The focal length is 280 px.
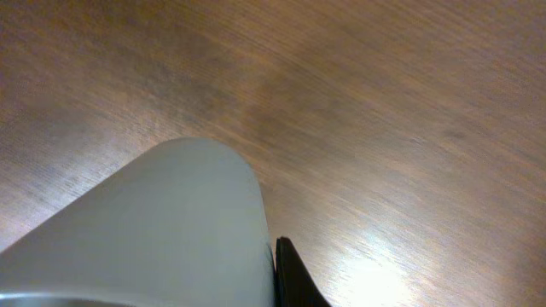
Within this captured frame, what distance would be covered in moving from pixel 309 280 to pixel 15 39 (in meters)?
0.20

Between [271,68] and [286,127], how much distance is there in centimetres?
3.3

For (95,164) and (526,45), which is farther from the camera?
(95,164)

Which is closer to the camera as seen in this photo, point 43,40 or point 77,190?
point 43,40

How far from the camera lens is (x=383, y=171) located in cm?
16.3

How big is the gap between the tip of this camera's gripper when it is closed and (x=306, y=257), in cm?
10.2

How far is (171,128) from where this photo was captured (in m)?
0.17

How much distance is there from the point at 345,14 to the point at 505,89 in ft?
0.30

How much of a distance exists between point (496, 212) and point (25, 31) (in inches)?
11.56

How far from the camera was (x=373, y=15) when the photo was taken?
13.7cm

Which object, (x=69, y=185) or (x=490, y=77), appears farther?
(x=69, y=185)

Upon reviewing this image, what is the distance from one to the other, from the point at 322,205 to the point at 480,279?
0.12 m

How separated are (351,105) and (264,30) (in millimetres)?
62

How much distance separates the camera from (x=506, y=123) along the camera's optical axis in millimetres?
148

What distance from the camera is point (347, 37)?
0.14m

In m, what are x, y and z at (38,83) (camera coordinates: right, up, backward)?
(-0.140, 0.043, -0.163)

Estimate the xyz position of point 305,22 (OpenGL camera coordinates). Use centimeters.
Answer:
(1.6, 6.7, -14.1)

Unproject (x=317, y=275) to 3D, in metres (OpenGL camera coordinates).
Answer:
(0.031, -0.084, -0.191)

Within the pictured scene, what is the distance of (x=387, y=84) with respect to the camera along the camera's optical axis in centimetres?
14.7

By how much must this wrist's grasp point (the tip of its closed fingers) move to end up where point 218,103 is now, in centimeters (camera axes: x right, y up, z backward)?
(-3.0, 6.3, -6.3)

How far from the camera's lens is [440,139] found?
0.15 metres

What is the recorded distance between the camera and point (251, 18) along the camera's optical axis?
0.467ft

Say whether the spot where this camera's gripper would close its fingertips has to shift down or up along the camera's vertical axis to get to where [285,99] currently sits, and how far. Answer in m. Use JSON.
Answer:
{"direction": "up", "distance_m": 0.064}

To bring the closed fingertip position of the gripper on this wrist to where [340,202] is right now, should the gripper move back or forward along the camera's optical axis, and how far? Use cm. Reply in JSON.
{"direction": "forward", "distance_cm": 7.7}

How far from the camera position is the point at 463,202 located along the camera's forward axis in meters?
0.17
